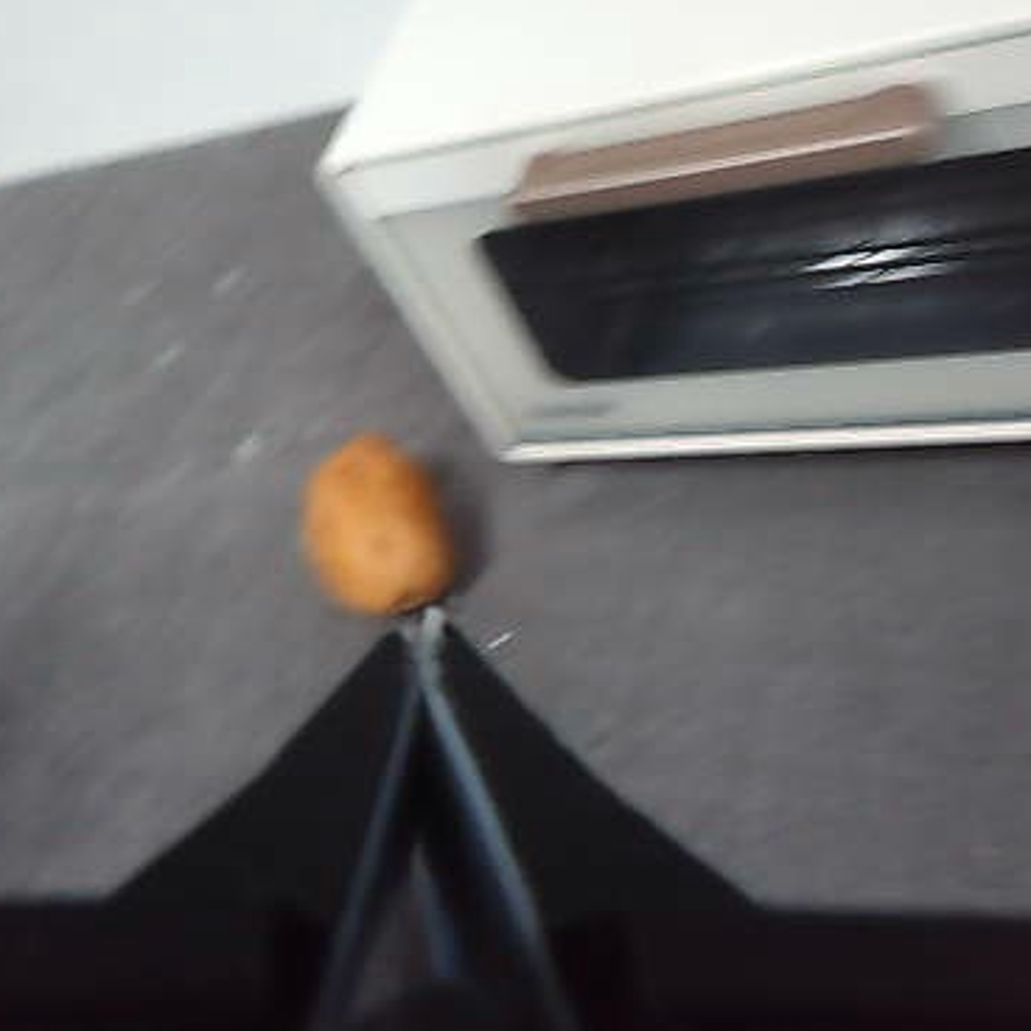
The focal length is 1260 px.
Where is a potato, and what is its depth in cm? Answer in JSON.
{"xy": [374, 530], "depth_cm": 54.9}
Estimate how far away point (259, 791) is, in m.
0.09
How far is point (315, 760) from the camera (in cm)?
9.8
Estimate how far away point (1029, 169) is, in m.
0.38
